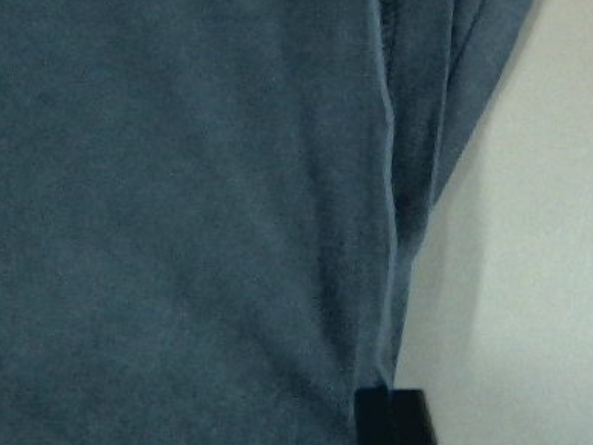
Prompt: What's the distance between the spot at pixel x=9, y=366 and the clothes located at x=122, y=115? Reply in plain English.
Response: approx 71 millimetres

Prompt: What is the depth value of the spot at pixel x=99, y=188? Reply in plain English.
Response: 194 millimetres, roughly.

Prompt: How far away from the viewer does the clothes located at x=122, y=115 sit? Reply in plain English.
Response: Its depth is about 197 millimetres.

Prompt: Please report the distance between the lens and the spot at pixel x=467, y=378. Reply in plain English.
Response: 197 millimetres or so.

Prompt: What's the z-distance of the spot at pixel x=34, y=37 from the camera? Reply in plain English.
Response: About 201 millimetres from the camera.

Prompt: How far is the spot at pixel x=9, y=366 from where the picture was taken? Reply in plain English.
Response: Depth: 186 millimetres.

